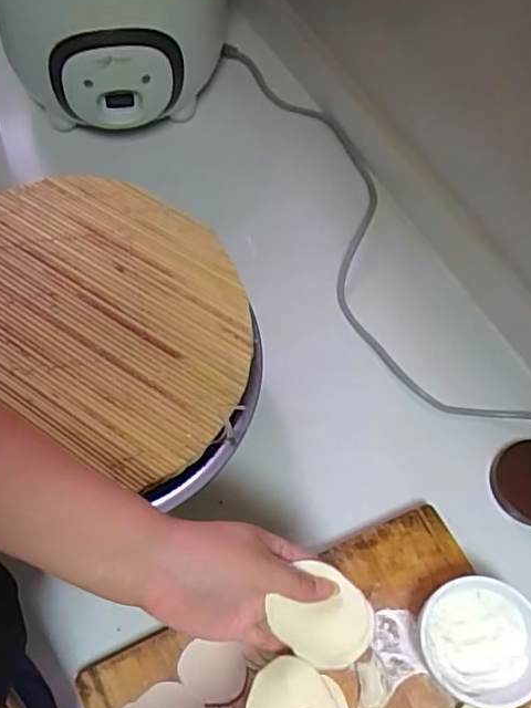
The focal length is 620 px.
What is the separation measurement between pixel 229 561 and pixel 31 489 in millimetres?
124

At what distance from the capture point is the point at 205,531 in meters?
0.36

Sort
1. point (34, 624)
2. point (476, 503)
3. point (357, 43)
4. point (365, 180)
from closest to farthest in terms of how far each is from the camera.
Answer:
point (34, 624), point (476, 503), point (365, 180), point (357, 43)

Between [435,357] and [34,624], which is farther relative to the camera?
[435,357]

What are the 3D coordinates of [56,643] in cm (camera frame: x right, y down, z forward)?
(-18.7, 26.1, 51.1)

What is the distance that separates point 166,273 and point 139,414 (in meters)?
0.14

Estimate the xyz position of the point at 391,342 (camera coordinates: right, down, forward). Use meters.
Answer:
(0.130, -0.007, 0.702)

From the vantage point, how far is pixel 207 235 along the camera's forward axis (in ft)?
1.98

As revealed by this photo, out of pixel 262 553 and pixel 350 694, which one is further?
pixel 350 694

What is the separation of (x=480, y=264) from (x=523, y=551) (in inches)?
13.21

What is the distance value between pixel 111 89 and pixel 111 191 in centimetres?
14.0

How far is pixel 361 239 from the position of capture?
2.455ft

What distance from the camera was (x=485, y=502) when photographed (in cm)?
61.9

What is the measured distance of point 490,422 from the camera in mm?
660

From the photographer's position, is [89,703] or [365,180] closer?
[89,703]

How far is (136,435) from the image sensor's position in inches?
19.78

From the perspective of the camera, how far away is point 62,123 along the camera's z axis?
77.9 centimetres

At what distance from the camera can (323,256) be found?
74.3 centimetres

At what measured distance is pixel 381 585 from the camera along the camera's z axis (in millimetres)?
547

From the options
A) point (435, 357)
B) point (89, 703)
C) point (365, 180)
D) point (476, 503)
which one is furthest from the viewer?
point (365, 180)

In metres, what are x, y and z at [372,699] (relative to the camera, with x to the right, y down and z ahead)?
(0.087, 0.281, 0.486)

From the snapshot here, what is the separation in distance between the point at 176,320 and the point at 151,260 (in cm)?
6.8

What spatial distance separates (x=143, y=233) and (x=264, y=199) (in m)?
0.24
